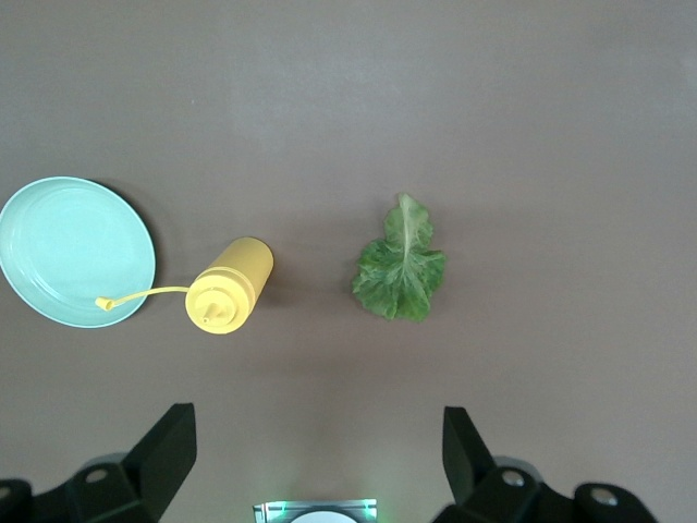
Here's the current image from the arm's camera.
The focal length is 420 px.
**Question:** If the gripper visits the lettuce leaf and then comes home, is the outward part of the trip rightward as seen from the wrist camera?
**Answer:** yes

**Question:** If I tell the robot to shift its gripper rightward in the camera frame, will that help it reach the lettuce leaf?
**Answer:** yes

